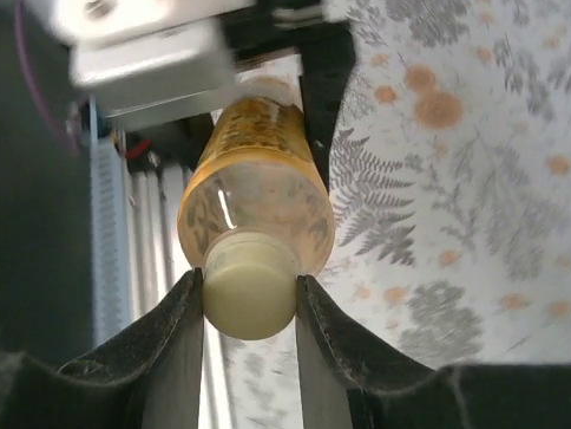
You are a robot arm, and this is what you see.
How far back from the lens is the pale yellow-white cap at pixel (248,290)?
13.7 cm
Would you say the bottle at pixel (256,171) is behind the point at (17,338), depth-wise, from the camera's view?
nope
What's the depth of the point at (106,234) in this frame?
50.2 cm
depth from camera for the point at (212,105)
13.8 cm
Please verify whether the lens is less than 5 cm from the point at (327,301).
nope
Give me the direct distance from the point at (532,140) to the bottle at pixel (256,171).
37.7 cm
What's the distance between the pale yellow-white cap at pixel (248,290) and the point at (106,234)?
41.0 cm
